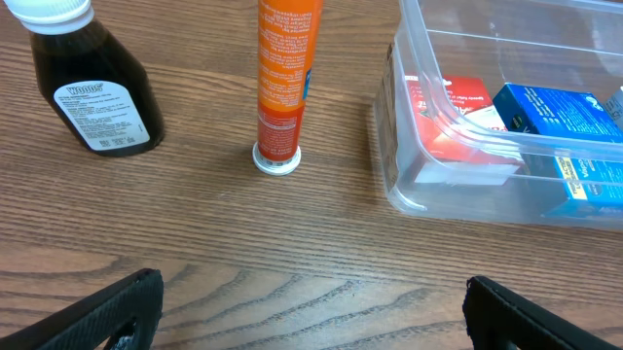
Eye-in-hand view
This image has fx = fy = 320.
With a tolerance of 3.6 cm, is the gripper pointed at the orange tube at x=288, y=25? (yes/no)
No.
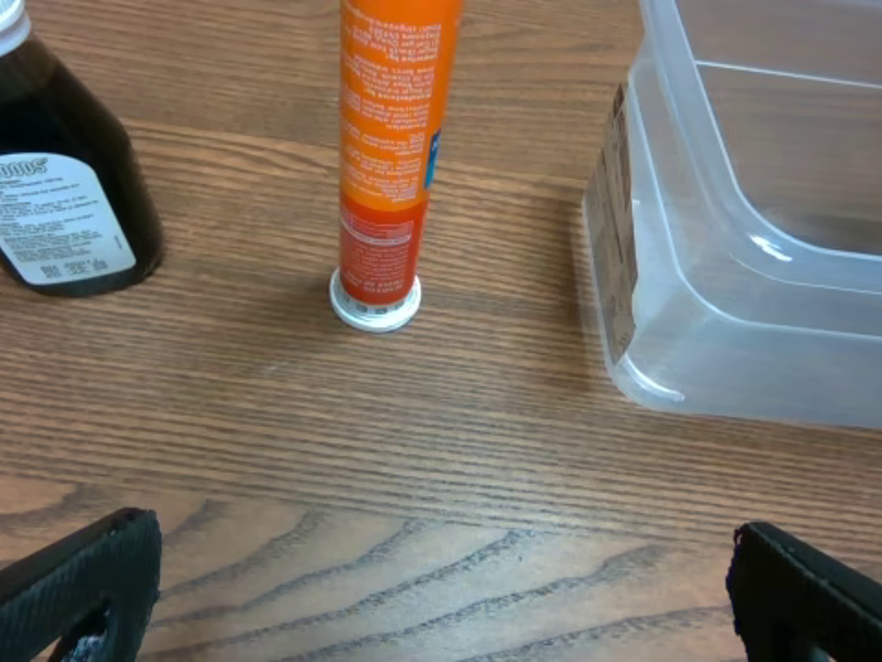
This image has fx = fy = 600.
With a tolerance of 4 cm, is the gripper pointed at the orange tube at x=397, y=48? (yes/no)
No.
